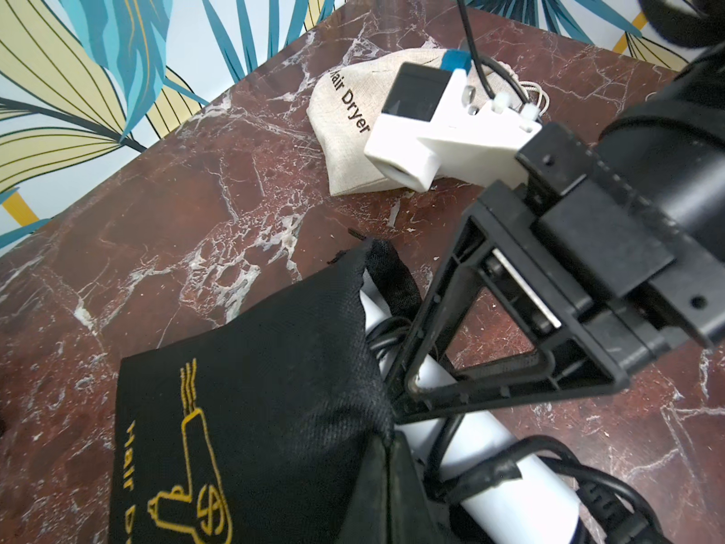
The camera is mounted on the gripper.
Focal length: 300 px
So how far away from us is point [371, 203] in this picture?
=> 336mm
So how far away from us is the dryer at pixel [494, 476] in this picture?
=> 102mm
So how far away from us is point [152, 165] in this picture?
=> 426mm
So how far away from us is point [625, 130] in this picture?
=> 99mm
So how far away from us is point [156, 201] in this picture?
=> 397mm
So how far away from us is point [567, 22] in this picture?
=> 444mm
